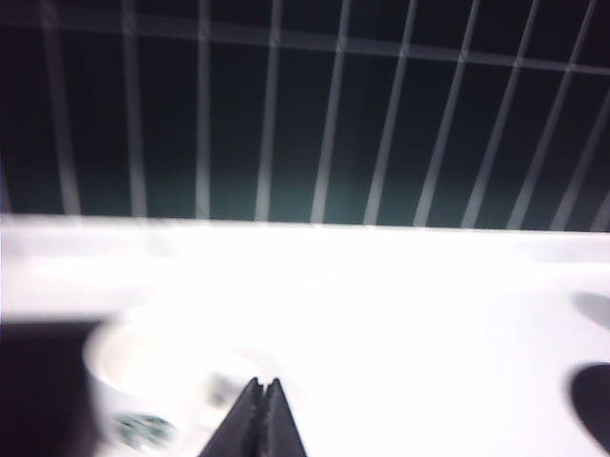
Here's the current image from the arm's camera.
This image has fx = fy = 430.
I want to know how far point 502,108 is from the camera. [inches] about 22.8in
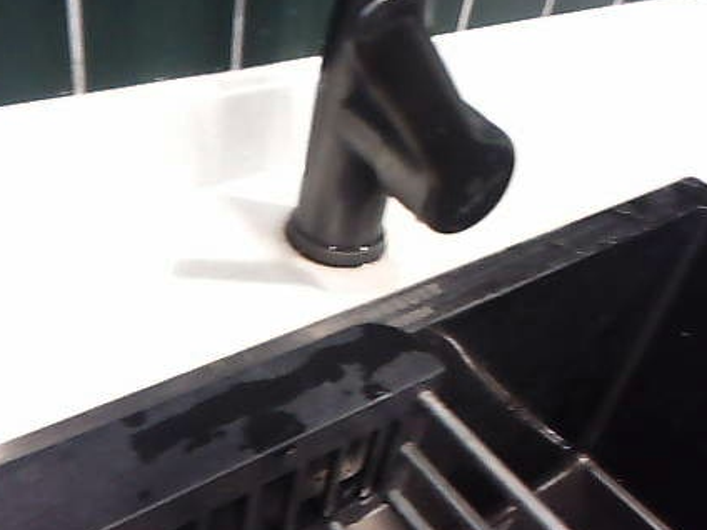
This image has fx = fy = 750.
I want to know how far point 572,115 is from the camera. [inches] about 20.5in
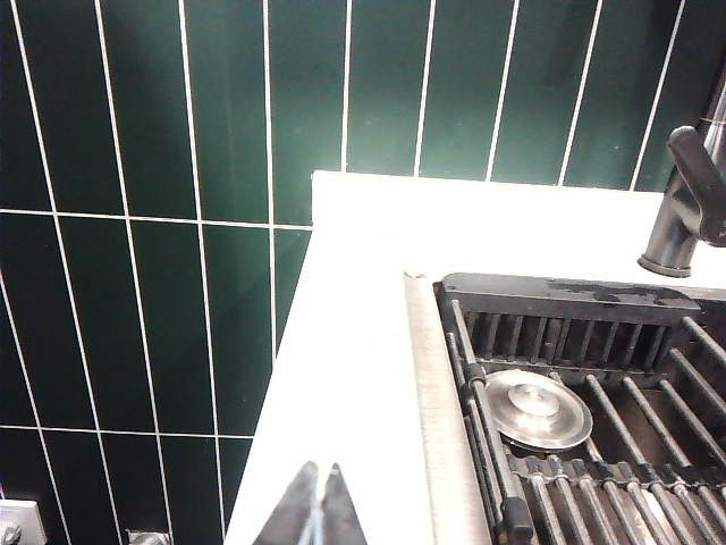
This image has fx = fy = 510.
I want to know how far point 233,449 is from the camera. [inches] about 27.5in
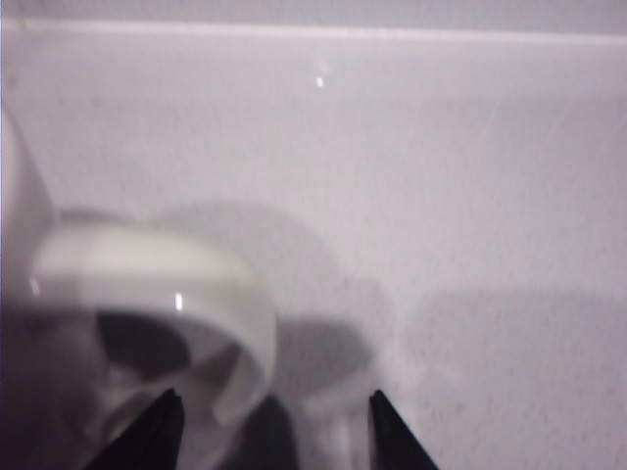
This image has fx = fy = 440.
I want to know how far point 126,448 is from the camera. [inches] about 2.9in
